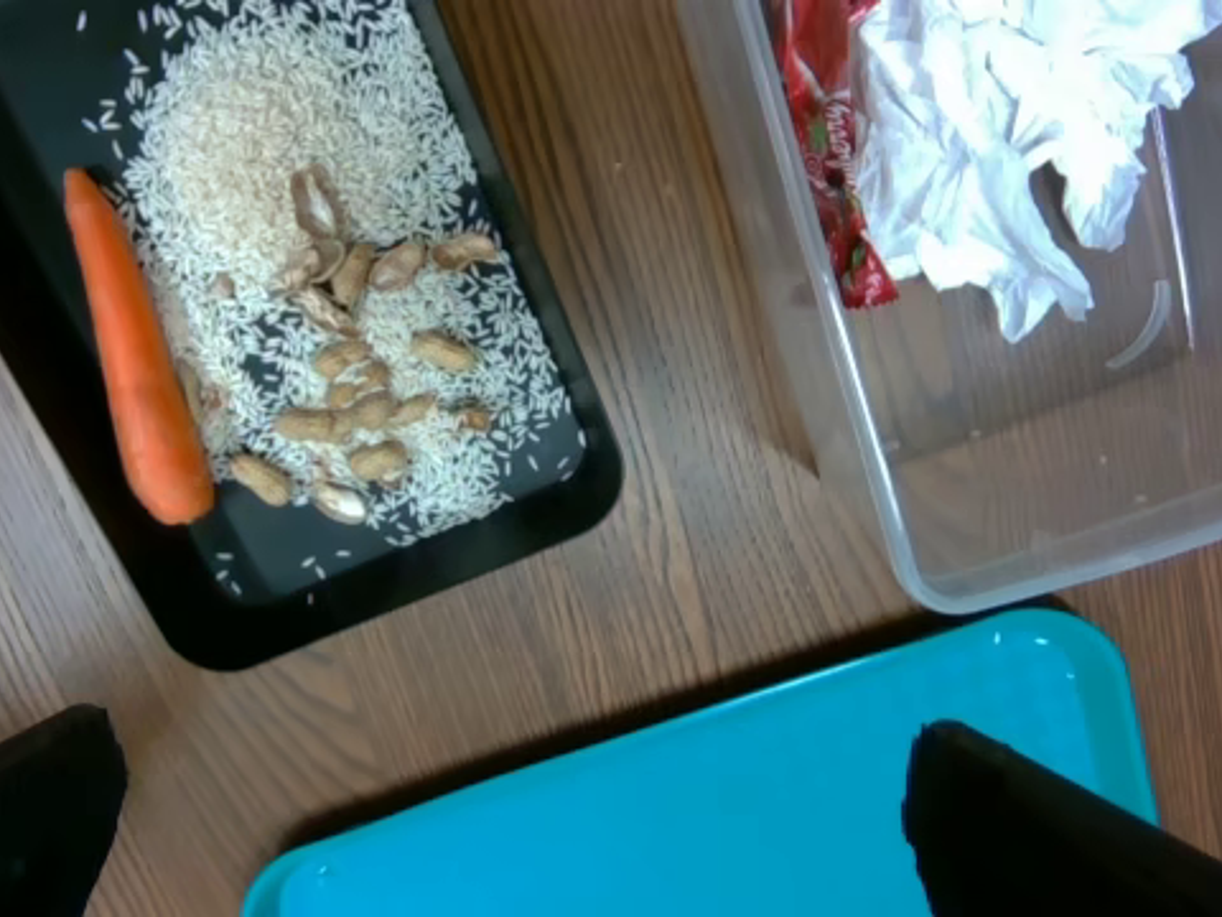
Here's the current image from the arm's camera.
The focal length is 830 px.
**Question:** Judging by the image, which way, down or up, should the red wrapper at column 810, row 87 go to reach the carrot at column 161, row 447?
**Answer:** down

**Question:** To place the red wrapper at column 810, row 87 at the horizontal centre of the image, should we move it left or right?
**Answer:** left

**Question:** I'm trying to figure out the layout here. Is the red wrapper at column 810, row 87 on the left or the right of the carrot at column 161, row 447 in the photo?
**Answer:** right

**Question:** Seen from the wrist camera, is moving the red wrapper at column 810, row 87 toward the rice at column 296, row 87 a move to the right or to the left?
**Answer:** left

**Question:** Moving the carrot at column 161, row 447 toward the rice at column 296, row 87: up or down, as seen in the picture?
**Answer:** up

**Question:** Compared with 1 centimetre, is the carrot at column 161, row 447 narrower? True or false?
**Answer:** false

